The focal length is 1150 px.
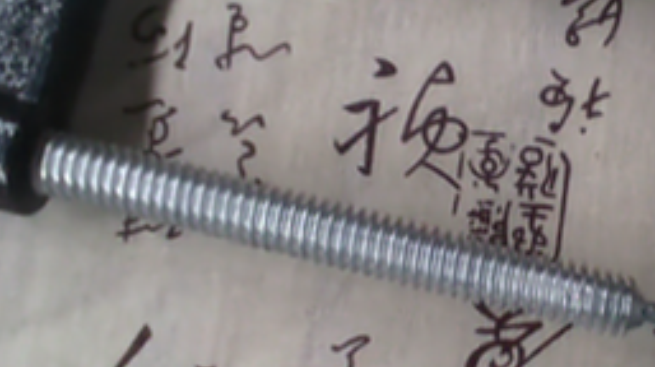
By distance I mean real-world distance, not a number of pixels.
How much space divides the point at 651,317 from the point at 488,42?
0.081 metres

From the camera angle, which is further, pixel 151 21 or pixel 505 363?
pixel 151 21

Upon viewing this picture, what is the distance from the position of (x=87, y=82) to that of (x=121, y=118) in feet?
0.039

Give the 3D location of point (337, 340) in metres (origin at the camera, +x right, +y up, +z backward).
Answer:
(0.002, -0.038, -0.284)

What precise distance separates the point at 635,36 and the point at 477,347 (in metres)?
0.087

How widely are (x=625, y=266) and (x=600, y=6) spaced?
0.215 ft

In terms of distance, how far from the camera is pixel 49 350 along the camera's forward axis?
294 millimetres

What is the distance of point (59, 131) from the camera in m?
0.280

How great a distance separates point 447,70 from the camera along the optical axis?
0.288 m

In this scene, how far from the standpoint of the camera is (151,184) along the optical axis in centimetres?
27.1

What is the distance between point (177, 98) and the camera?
0.297 metres

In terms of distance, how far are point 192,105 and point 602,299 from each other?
0.370 ft

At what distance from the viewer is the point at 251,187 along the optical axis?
0.270 meters

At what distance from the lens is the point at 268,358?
11.28 inches

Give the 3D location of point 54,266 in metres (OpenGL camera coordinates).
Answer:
(-0.065, -0.021, -0.296)

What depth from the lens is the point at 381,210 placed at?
0.287m

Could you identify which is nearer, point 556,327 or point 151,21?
point 556,327

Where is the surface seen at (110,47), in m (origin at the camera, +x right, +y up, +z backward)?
(-0.052, 0.033, -0.301)

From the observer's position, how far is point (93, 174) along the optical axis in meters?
0.274

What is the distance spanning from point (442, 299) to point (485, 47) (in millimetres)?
64

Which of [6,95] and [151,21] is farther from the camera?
[151,21]
